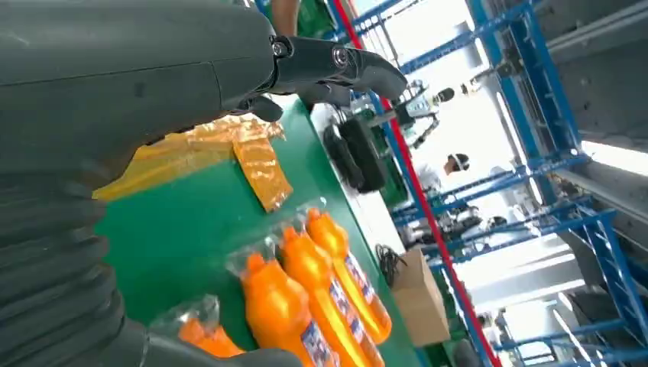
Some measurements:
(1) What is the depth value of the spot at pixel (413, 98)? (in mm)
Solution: 3902 mm, roughly.
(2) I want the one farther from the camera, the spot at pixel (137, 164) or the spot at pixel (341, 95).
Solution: Farther: the spot at pixel (341, 95)
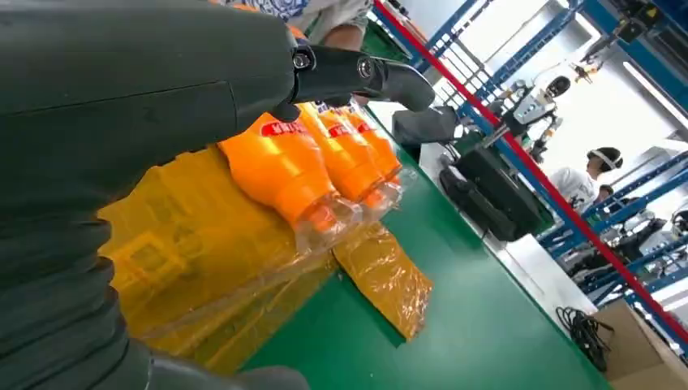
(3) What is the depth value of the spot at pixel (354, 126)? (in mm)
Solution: 458 mm, roughly.
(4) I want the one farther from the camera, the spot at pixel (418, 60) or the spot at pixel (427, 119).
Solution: Farther: the spot at pixel (418, 60)
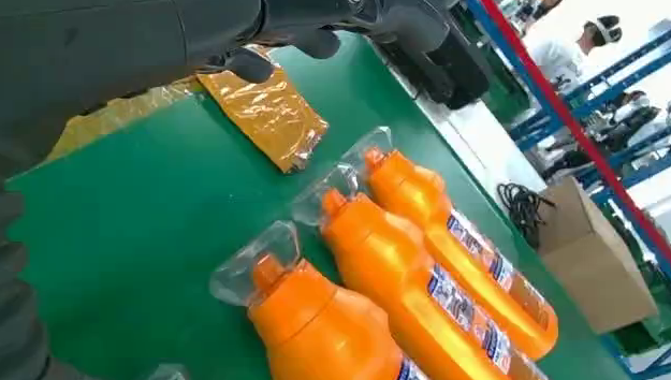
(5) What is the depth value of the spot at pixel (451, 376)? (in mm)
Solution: 354 mm, roughly.
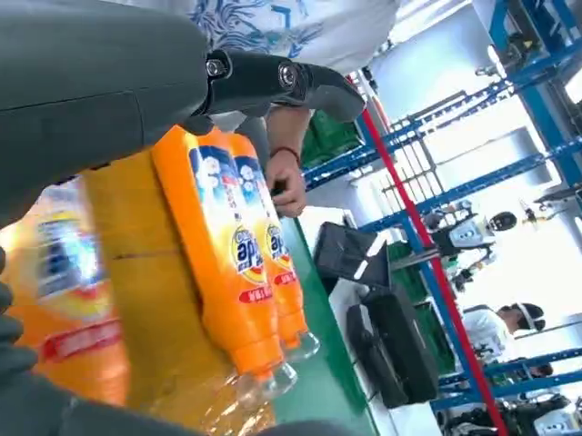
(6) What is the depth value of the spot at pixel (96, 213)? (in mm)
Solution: 336 mm, roughly.
